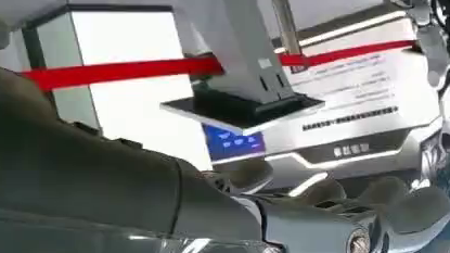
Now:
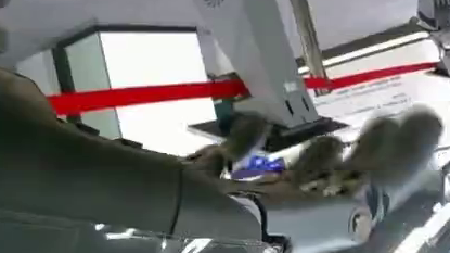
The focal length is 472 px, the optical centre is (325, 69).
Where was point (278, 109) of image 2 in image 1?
[252, 85]
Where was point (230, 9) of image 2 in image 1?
out of view
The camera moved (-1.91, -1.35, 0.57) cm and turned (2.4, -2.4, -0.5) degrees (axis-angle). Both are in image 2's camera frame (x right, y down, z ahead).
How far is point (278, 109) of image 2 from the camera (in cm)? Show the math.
Match in image 1: (252, 85)
Lens distortion: small
With the camera's turn undone = (252, 85) rotated by (-2.4, 2.4, 0.5) degrees = (272, 104)
Shift in x = 272 - 278 = -6 px, too small to triangulate
Estimated depth: about 140.6 cm
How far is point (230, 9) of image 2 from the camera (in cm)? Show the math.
Match in image 1: out of view, so can't triangulate
Estimated depth: about 144.0 cm
